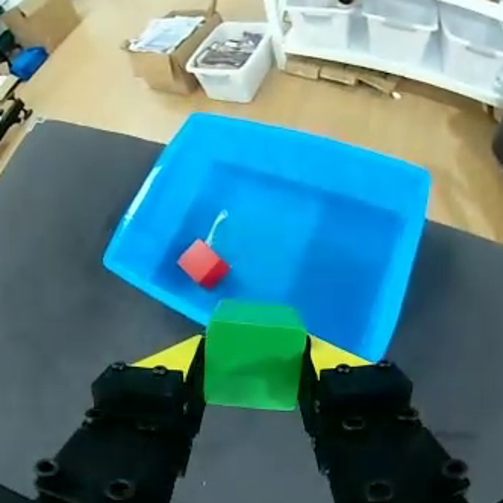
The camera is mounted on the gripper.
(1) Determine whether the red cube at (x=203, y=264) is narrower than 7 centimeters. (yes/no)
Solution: yes
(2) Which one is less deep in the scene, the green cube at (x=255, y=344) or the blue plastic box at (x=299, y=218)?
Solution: green cube
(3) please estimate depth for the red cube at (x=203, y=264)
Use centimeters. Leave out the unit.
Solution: 26.6
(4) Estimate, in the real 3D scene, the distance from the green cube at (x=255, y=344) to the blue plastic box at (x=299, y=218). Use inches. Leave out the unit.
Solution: 8.1
